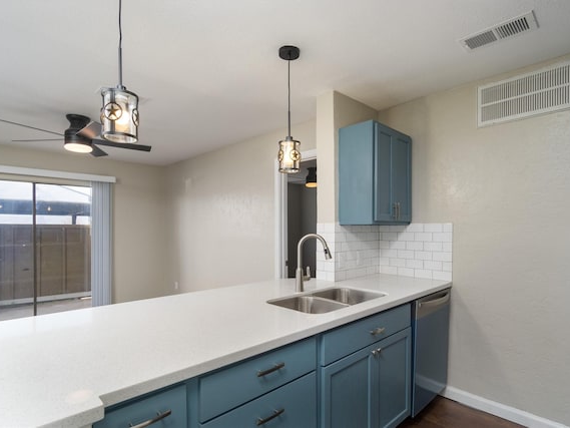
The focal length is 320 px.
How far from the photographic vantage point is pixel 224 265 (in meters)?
4.43

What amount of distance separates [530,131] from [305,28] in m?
1.70

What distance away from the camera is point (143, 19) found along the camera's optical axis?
1.76m

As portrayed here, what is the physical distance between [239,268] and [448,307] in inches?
99.8

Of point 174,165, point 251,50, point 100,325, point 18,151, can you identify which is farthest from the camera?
point 174,165

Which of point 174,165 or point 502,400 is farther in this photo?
point 174,165

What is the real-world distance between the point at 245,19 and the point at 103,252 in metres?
4.59

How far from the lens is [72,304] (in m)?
5.06

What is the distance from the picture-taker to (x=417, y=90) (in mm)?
2621

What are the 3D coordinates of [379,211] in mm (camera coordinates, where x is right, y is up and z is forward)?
(733, 15, 2458)

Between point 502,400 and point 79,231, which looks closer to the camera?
point 502,400

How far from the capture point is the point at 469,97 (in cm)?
247

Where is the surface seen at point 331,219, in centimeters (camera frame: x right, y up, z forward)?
(38, -4, 263)

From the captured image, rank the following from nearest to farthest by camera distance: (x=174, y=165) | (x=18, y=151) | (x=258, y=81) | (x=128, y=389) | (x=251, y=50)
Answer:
1. (x=128, y=389)
2. (x=251, y=50)
3. (x=258, y=81)
4. (x=18, y=151)
5. (x=174, y=165)

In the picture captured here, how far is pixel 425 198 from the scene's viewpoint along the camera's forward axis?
2718mm

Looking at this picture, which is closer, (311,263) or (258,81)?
(258,81)

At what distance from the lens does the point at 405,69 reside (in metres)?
2.28

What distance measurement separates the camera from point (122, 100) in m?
1.26

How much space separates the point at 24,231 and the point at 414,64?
5.42 m

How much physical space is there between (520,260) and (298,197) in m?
4.09

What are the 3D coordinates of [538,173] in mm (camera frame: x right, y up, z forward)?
(1729, 273, 2131)

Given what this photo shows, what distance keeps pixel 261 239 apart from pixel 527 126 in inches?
108

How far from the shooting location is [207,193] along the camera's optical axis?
4.79 meters
